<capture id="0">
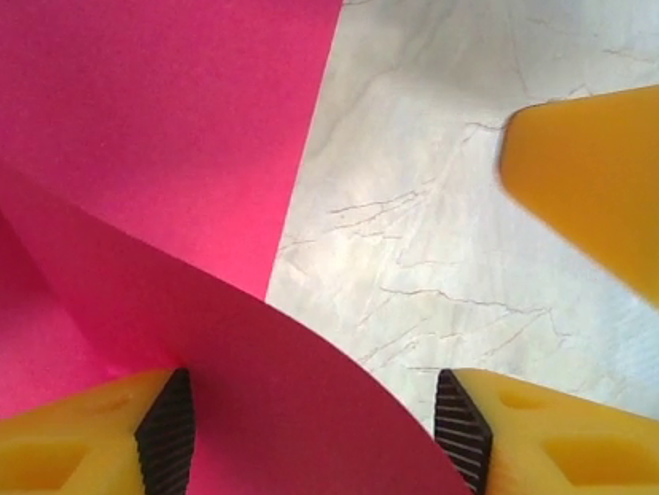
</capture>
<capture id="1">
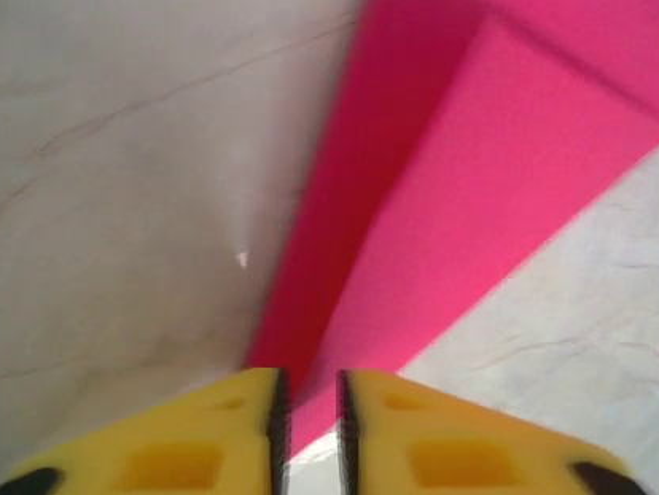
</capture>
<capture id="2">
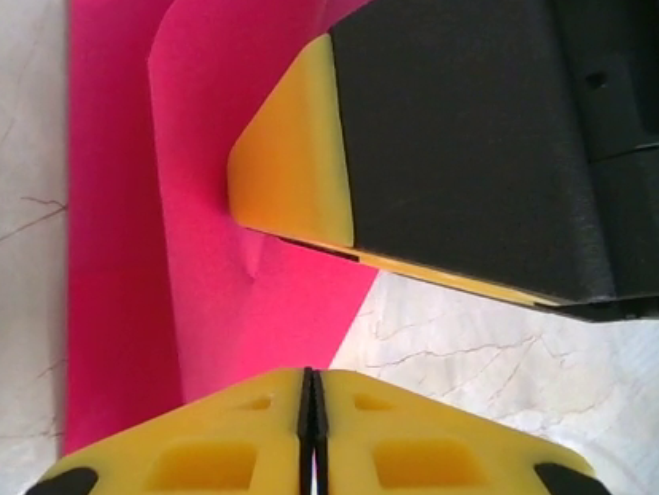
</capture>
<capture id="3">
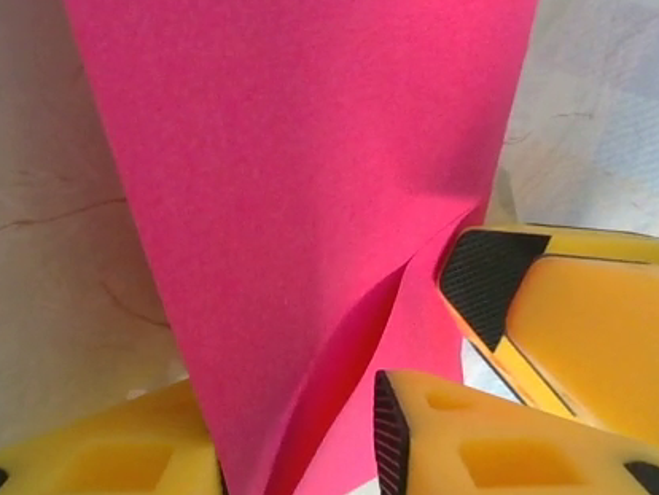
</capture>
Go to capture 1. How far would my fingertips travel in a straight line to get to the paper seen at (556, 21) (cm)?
8.5 cm away.
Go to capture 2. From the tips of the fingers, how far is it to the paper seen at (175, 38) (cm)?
7.7 cm.
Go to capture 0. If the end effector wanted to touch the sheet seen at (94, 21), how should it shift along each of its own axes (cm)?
The fingertips need to go 3.6 cm left, 4.9 cm up and 3.5 cm forward.
